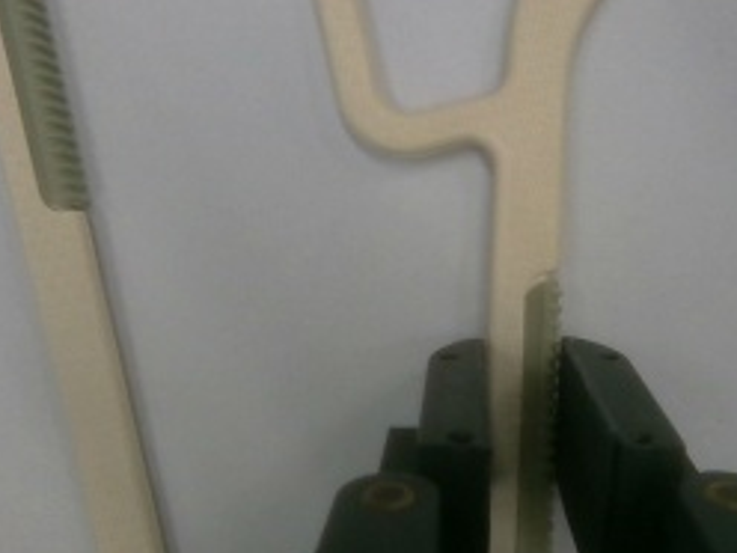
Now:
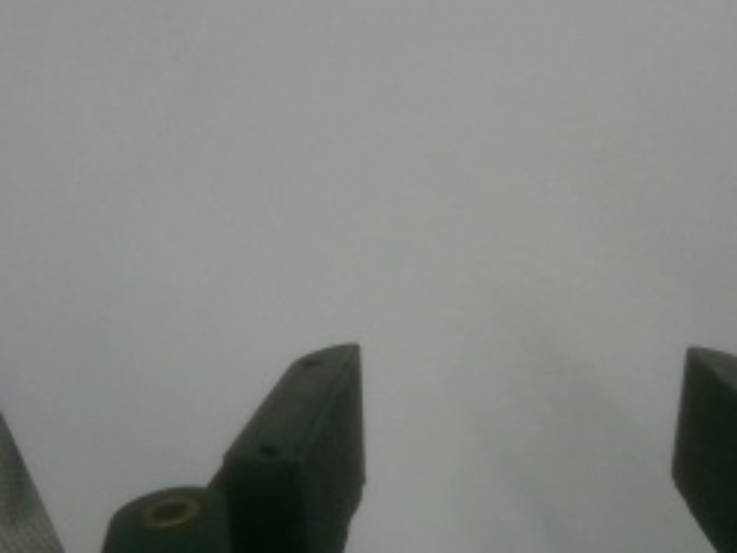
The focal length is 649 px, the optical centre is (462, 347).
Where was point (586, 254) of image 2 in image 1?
out of view
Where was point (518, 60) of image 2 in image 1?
[243, 205]
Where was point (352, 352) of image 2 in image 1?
on the gripper
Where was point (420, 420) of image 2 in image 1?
out of view
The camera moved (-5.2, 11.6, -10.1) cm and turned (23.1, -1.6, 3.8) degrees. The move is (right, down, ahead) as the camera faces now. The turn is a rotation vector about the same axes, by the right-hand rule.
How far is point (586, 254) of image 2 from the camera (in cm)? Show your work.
Match in image 1: out of view, so can't triangulate
Depth by eye ≈ 18.7 cm
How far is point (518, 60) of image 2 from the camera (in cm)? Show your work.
Match in image 1: (243, 205)
Lens distortion: small
With the camera's turn undone = (243, 205) rotated by (-23.1, 1.6, -3.8) degrees = (263, 484)
Disparity in y = 484 - 60 = 424 px
Pixels from centre = 484 - 347 = 137 px
Depth = (focal length × move down - pixels from centre × move ahead) / disparity = (649 × 11.6 - 137 × (-10.1)) / 424 = (7528.4 - (-1383.7)) / 424 = 8912.1 / 424 = 21.0 cm
